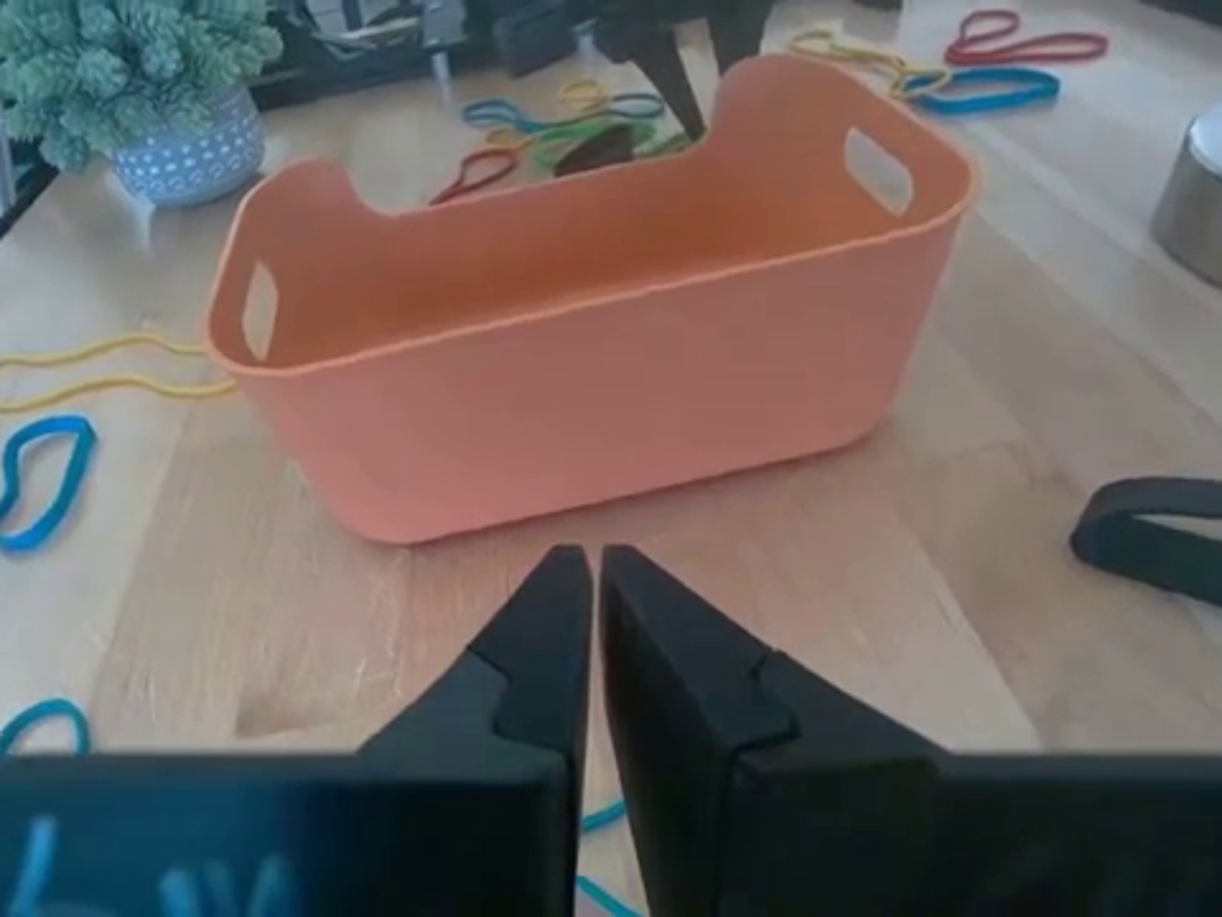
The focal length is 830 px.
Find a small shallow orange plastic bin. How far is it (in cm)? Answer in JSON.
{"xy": [627, 329], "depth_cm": 20.4}
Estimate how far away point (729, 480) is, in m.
0.256
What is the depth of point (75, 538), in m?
0.292
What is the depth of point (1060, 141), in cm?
39.1
